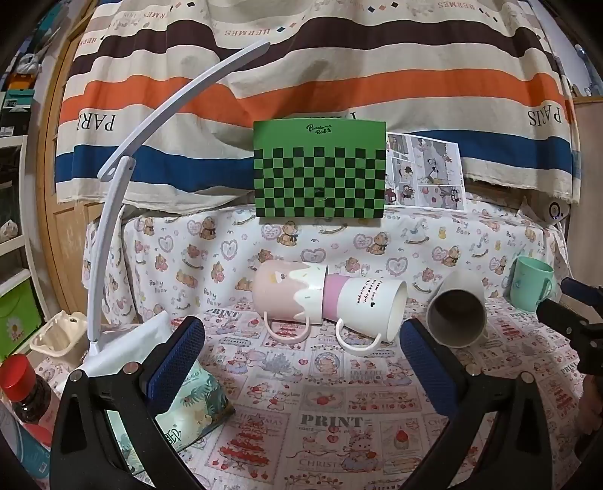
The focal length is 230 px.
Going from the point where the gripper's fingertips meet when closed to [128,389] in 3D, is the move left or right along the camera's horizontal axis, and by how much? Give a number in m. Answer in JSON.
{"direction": "left", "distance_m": 0.057}

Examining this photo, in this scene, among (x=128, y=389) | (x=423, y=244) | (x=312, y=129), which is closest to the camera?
(x=128, y=389)

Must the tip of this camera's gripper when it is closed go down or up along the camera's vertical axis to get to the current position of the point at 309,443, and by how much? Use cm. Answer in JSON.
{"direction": "down", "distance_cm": 11.8}

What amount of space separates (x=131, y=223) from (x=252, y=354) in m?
0.328

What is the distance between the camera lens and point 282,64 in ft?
0.905

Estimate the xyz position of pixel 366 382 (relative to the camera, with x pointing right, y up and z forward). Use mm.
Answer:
(68, -133, 204)

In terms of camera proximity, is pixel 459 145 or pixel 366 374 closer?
pixel 366 374

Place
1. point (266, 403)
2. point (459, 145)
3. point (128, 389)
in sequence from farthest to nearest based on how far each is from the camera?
1. point (459, 145)
2. point (266, 403)
3. point (128, 389)

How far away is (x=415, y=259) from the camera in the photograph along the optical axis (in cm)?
33.1

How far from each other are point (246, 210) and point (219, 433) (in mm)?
288

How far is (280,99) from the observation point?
1.027ft

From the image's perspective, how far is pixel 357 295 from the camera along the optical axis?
0.864 feet

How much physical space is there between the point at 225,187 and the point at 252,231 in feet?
0.336

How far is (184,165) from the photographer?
33.2cm

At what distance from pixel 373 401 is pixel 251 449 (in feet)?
0.388

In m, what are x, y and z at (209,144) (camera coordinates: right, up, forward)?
(-0.147, 0.174, 0.327)

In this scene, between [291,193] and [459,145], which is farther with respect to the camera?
[459,145]

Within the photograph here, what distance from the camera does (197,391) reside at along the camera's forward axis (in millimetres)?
136

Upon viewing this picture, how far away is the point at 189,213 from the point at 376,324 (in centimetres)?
32.1

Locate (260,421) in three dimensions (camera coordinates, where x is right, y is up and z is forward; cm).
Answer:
(-3.4, -14.6, 16.0)

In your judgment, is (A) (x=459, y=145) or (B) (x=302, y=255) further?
(A) (x=459, y=145)

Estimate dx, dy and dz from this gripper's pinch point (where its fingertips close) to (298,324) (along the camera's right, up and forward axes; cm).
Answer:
(-0.2, -6.1, 16.5)

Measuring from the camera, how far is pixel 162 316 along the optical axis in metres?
0.166

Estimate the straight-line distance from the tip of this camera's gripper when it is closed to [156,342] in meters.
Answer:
0.126

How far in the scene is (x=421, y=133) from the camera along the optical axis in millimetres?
392

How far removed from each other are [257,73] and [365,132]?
0.211m

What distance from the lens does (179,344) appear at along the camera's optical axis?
0.080m
